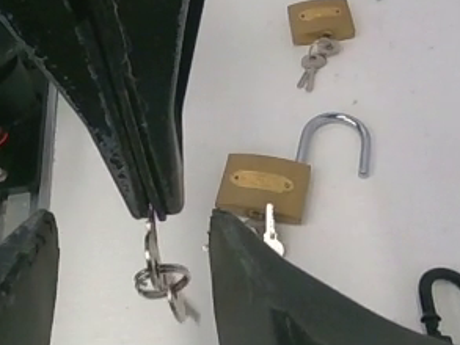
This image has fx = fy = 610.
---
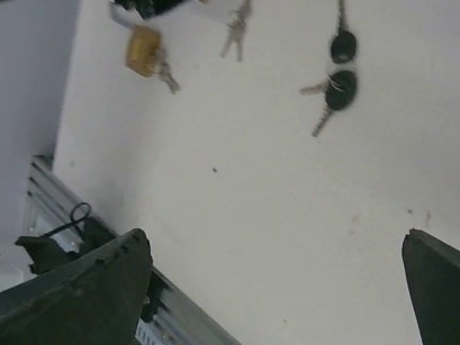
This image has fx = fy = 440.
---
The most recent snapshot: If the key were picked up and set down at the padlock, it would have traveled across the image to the left.
